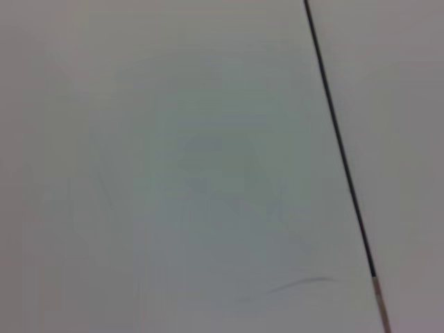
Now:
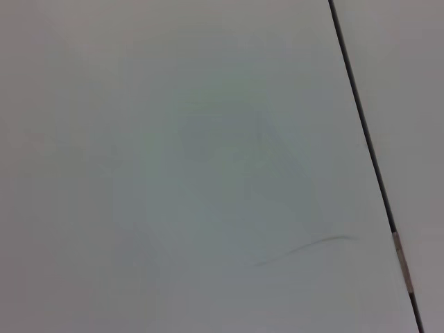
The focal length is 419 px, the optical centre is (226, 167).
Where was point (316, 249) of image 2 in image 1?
[297, 290]
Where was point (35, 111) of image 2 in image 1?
[30, 141]
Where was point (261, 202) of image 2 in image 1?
[245, 240]
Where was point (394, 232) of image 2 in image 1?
[374, 277]
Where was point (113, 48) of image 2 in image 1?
[109, 84]
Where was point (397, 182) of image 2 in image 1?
[377, 227]
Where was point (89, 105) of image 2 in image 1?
[83, 138]
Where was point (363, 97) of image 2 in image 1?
[348, 144]
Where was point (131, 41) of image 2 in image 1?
[127, 79]
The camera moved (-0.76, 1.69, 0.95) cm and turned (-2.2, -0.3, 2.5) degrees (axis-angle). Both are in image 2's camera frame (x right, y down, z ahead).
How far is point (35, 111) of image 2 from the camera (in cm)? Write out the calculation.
Same point in image 1: (30, 141)
Lens distortion: small
Without the rotation = (30, 141) rotated by (2.2, 0.3, -2.5) degrees = (31, 133)
Shift in y = 133 - 111 = 22 px
Pixels from centre = 133 - 167 = -34 px
Depth = (focal length · move down - pixels from centre · move ahead) / shift = (419 · 1.69 - (-34) · 0.95) / 22 = (708.11 - (-32.3)) / 22 = 740.41 / 22 = 33.7 cm
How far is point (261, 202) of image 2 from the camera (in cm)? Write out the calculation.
Same point in image 1: (245, 240)
Lens distortion: small
Without the rotation = (245, 240) rotated by (2.2, 0.3, -2.5) degrees = (250, 223)
Shift in y = 223 - 202 = 21 px
Pixels from centre = 223 - 167 = 56 px
Depth = (focal length · move down - pixels from centre · move ahead) / shift = (419 · 1.69 - 56 · 0.95) / 21 = (708.11 - 53.2) / 21 = 654.91 / 21 = 31.2 cm
